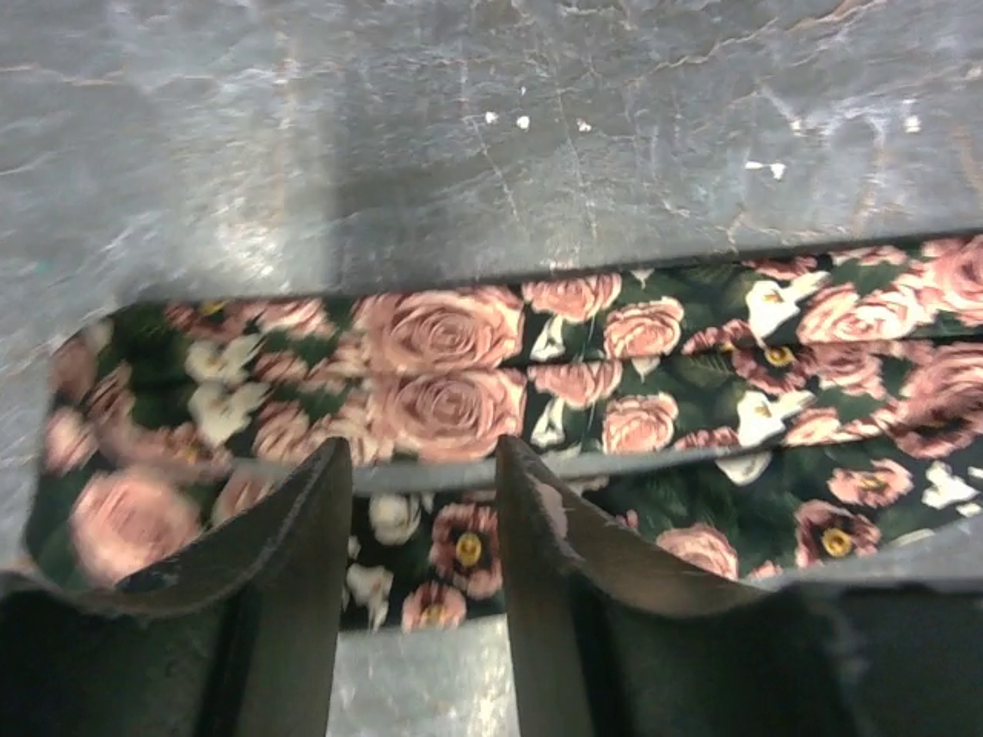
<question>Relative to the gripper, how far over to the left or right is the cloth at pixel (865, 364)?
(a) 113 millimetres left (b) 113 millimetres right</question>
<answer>b</answer>
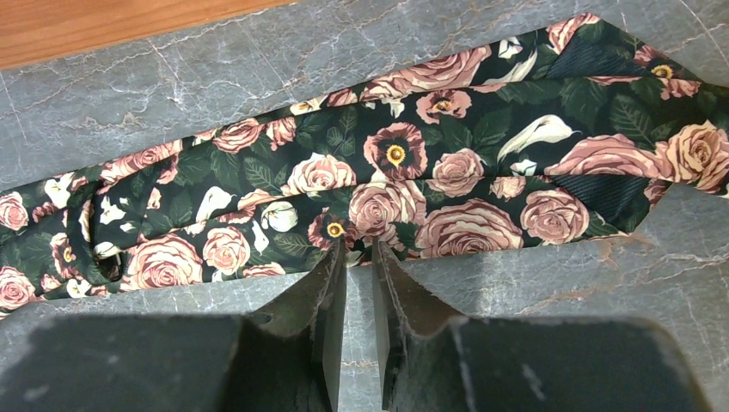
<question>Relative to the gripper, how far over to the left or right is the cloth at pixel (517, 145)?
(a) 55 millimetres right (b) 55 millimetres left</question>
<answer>a</answer>
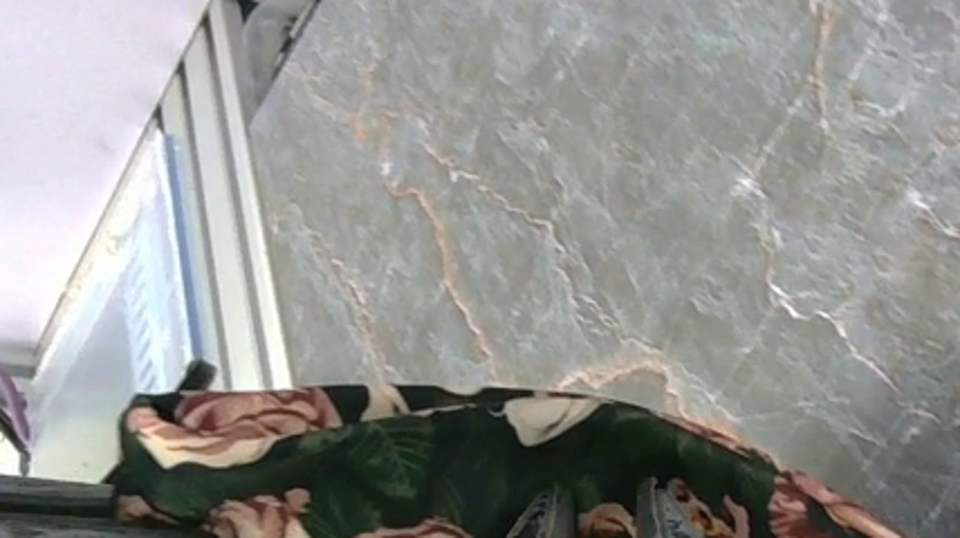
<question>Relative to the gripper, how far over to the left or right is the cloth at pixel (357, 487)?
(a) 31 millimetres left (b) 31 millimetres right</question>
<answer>a</answer>
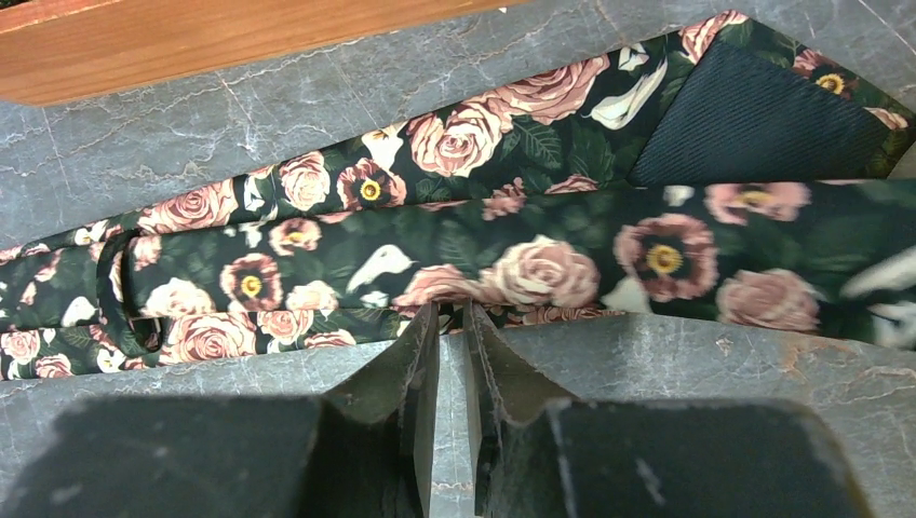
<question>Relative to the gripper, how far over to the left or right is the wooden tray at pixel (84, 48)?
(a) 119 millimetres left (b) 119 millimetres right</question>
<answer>a</answer>
